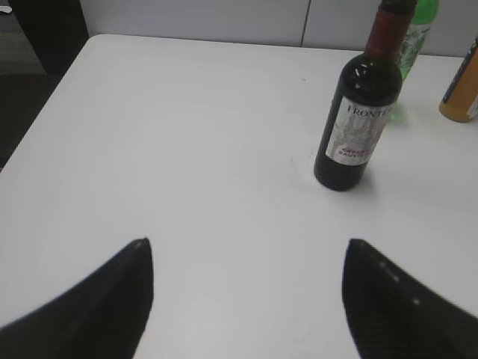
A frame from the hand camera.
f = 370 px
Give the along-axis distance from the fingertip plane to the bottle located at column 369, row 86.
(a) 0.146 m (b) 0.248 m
(b) 0.248 m
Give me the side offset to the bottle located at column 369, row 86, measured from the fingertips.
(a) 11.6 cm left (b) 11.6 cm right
(b) 11.6 cm right
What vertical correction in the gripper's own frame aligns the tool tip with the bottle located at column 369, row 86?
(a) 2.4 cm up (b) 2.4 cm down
(a) 2.4 cm up
